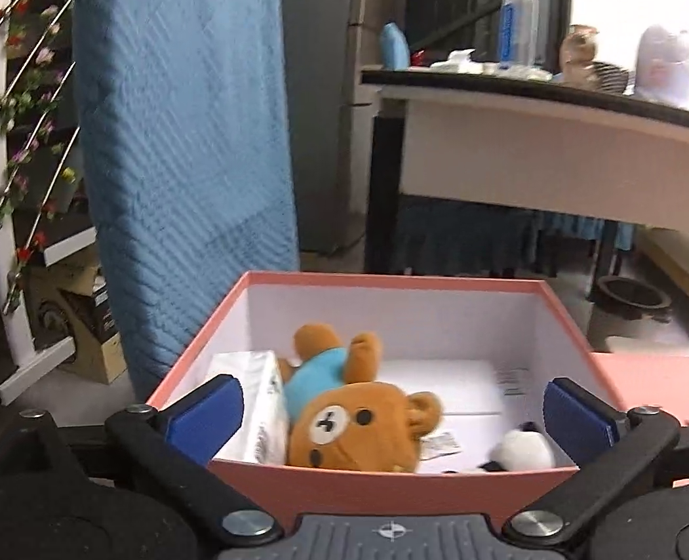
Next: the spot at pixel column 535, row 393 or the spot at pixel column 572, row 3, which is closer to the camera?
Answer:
spot at pixel column 535, row 393
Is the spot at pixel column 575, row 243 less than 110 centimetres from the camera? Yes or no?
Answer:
No.
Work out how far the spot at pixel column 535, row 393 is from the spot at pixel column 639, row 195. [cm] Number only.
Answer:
37.3
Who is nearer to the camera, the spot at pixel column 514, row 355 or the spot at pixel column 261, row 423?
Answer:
spot at pixel column 261, row 423
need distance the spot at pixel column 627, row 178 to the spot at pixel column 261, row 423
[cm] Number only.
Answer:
61.4
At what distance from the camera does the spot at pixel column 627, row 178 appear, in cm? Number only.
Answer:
62.9
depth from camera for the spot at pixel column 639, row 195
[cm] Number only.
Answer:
63.4
